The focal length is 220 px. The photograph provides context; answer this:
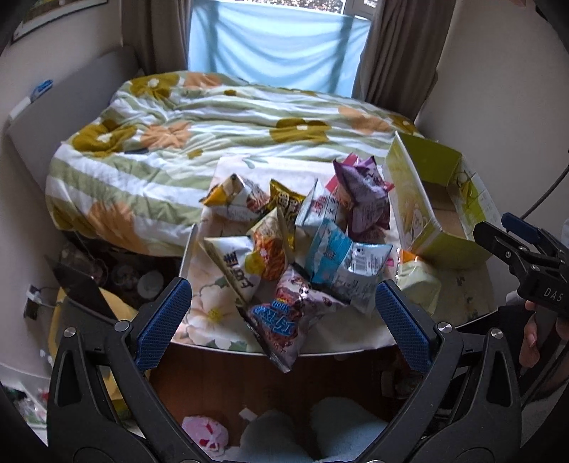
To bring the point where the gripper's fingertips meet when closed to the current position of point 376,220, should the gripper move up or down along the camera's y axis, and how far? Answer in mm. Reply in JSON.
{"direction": "up", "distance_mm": 32}

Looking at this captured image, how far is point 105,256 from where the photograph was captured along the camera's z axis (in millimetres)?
976

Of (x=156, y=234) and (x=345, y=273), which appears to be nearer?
(x=345, y=273)

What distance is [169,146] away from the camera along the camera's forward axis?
0.876 meters

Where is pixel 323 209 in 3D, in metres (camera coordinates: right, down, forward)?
(0.069, -0.017, 0.386)

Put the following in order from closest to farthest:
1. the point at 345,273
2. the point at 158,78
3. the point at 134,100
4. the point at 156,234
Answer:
the point at 345,273
the point at 156,234
the point at 134,100
the point at 158,78

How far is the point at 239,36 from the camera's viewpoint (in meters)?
1.116

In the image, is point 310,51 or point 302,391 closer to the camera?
point 302,391

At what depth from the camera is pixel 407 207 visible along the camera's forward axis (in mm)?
441

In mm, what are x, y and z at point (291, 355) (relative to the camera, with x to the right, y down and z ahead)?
(9, 175, 243)

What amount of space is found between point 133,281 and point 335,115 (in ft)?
4.846

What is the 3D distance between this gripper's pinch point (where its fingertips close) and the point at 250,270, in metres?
0.183

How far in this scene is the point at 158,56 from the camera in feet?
3.230

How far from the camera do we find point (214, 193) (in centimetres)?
38.3

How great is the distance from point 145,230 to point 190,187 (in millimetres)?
238

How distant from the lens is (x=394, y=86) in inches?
47.24

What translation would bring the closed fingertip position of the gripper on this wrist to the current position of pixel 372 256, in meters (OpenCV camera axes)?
(0.124, 0.018, 0.159)

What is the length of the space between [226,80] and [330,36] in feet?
2.644

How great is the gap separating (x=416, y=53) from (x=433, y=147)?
107.0 centimetres

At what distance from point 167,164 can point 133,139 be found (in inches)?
8.96

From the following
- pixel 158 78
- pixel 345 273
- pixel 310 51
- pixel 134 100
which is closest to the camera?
pixel 345 273

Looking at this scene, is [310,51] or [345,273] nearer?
[345,273]

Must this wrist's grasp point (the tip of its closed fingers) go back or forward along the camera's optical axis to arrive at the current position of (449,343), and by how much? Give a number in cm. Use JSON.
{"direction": "back", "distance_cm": 7.6}

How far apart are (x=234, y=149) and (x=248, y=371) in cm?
101.2

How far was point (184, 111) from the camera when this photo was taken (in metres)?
1.029

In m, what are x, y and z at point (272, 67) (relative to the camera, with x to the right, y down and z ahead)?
(-0.085, -1.093, 1.319)

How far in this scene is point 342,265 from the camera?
0.964 ft
